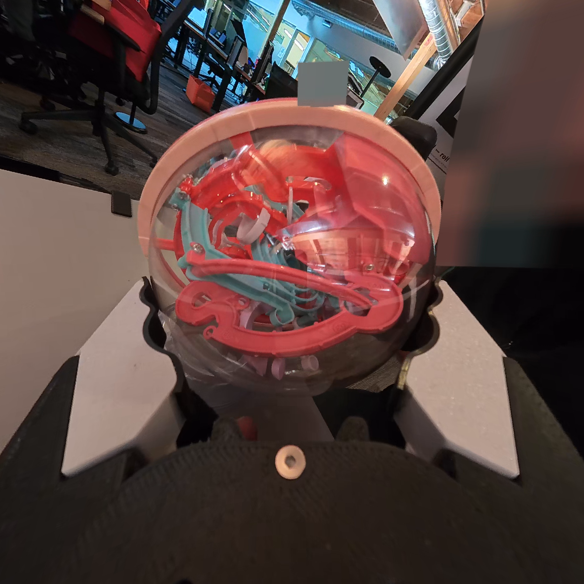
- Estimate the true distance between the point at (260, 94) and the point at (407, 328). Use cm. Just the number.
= 397.7
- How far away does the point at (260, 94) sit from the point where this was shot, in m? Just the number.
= 3.131
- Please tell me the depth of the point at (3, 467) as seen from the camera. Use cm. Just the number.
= 5.2
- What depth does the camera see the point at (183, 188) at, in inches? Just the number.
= 4.0
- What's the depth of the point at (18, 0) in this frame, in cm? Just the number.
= 145.0
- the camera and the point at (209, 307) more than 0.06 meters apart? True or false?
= true
